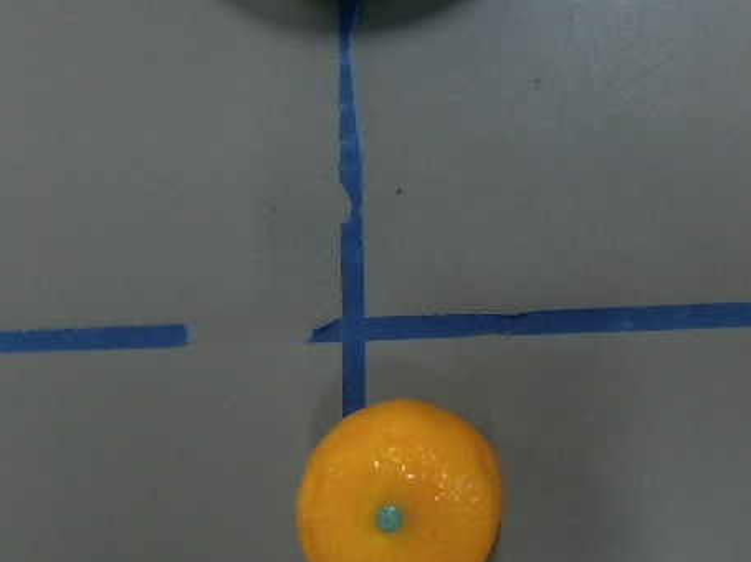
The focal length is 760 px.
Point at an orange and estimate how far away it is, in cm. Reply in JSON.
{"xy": [399, 493], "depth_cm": 25.5}
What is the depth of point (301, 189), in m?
0.327
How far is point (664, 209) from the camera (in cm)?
31.0
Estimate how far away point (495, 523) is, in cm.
26.6
